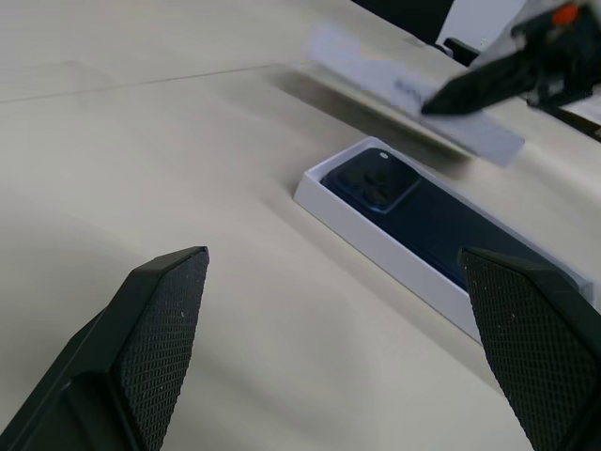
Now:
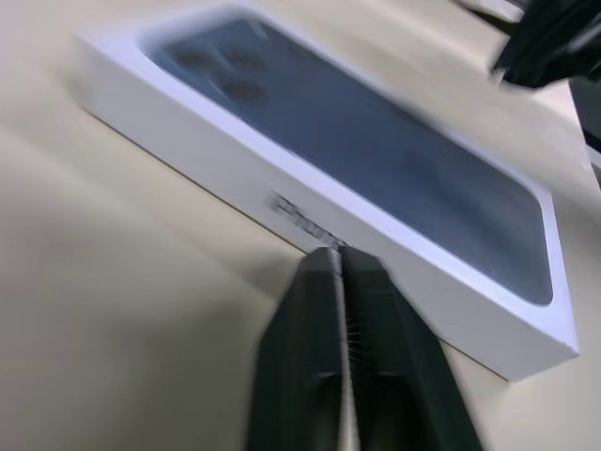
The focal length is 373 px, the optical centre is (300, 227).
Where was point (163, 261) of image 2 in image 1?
[330, 279]
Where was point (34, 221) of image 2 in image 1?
[266, 249]
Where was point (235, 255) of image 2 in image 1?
[368, 281]
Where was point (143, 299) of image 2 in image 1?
[321, 297]
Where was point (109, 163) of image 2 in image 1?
[298, 221]
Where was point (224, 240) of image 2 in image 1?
[362, 272]
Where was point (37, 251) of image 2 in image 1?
[269, 264]
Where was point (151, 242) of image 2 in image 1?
[323, 268]
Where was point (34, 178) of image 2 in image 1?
[264, 226]
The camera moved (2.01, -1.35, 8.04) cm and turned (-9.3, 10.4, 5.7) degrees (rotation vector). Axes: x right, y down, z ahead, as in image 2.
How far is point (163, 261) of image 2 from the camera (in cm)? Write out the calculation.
Same point in image 1: (330, 279)
Lens distortion: small
Without the rotation = (330, 279) rotated by (9.3, -10.4, -5.7) degrees = (264, 218)
Disparity in x = 264 - 163 = 101 px
Pixels from centre = 264 - 300 = -36 px
Depth = (focal length · move right - pixels from centre · move ahead) / disparity = (373 · 2.01 - (-36) · 8.04) / 101 = (749.73 - (-289.44)) / 101 = 1039.17 / 101 = 10.3 cm
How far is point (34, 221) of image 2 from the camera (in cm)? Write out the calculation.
Same point in image 1: (266, 249)
Lens distortion: small
Without the rotation = (266, 249) rotated by (9.3, -10.4, -5.7) degrees = (195, 195)
Disparity in x = 195 - 34 = 161 px
Pixels from centre = 195 - 300 = -105 px
Depth = (focal length · move right - pixels from centre · move ahead) / disparity = (373 · 2.01 - (-105) · 8.04) / 161 = (749.73 - (-844.2)) / 161 = 1593.93 / 161 = 9.9 cm
